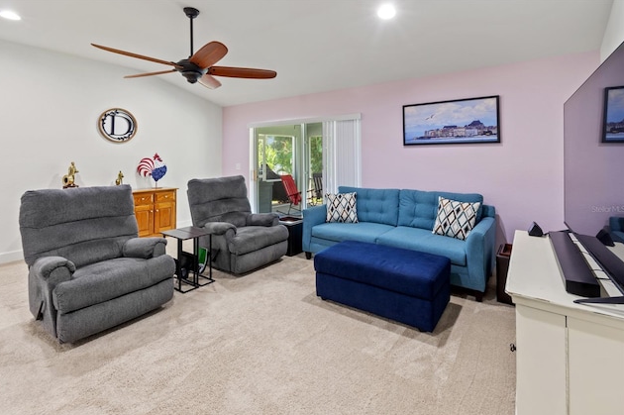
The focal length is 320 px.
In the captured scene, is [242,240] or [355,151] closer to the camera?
[242,240]

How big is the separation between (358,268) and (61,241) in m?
2.43

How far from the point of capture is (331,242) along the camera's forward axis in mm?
3943

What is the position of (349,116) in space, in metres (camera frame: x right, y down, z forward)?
(0.56, -1.37, 4.85)

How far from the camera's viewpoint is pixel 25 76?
4.12 meters

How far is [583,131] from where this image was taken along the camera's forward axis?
1788 mm

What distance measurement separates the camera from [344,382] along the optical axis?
1.87 metres

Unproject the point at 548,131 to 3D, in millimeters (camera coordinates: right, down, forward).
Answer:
(2510, -811, 3436)

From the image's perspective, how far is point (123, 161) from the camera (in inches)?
205

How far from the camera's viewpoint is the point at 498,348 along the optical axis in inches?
86.1

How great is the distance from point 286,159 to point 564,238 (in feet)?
20.0

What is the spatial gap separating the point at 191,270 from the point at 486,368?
113 inches

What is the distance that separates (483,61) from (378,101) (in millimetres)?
1366

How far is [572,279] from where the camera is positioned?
128 cm

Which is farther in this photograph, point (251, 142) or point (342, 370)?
point (251, 142)

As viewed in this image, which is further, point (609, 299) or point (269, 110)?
point (269, 110)

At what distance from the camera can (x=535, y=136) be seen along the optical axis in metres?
3.50

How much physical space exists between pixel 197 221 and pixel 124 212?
3.00ft

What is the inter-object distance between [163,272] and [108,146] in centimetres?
338

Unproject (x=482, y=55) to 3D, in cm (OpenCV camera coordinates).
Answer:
(185, -164, 351)

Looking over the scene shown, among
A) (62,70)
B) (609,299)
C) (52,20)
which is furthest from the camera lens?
(62,70)

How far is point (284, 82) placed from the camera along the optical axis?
4.93m

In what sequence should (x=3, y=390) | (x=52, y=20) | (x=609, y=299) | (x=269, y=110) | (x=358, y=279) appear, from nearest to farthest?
1. (x=609, y=299)
2. (x=3, y=390)
3. (x=358, y=279)
4. (x=52, y=20)
5. (x=269, y=110)
